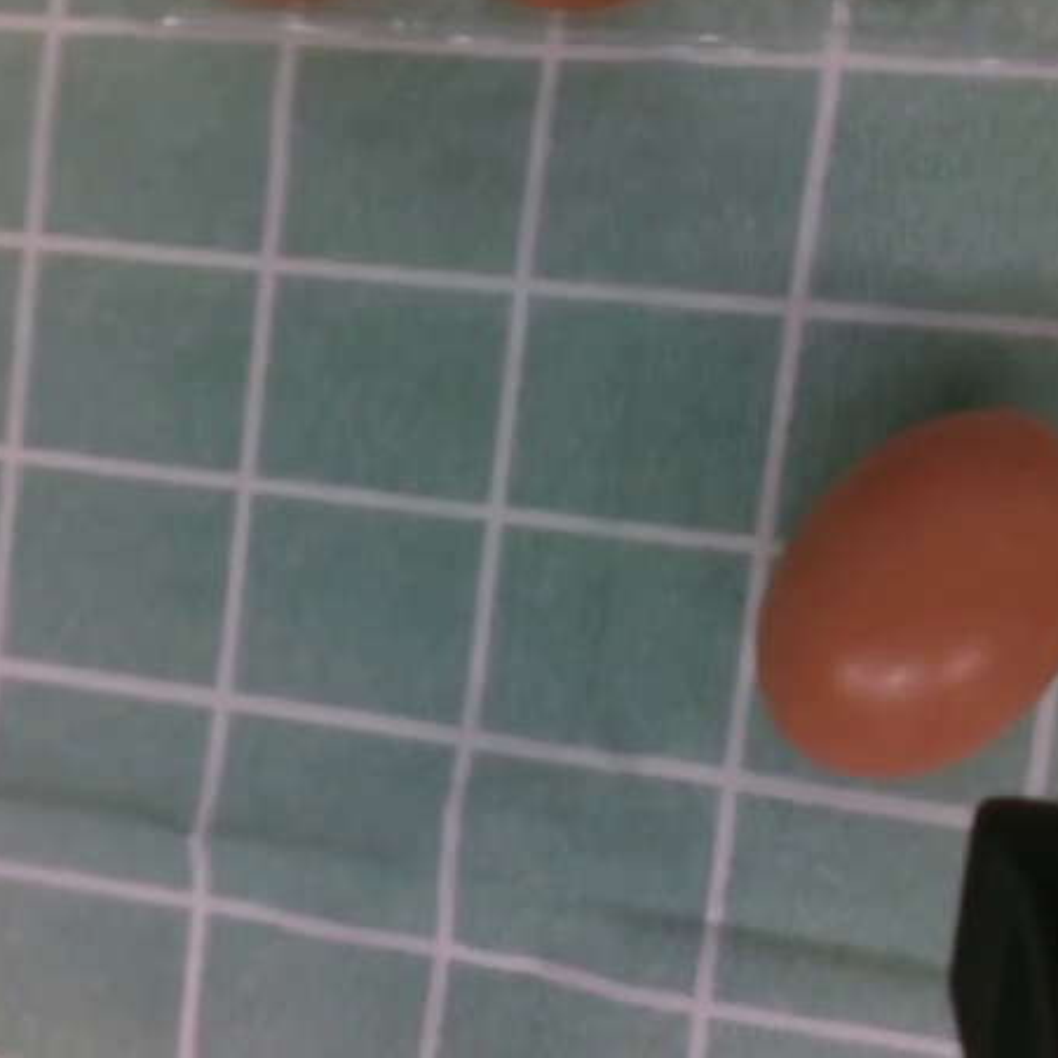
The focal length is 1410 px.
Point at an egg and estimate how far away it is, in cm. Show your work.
Pixel: (932, 592)
Opposite edges: (828, 487), (1038, 698)
Size in pixels = √((1038 - 828)² + (698 - 487)²) = 298 px
Real size ≈ 4.6 cm
Distance from the camera = focal length × real size / size in pixels = 1410 × 4.6 / 298 = 21.8 cm
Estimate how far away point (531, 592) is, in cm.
27.2
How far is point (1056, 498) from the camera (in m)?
0.22
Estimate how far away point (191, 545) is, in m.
0.28
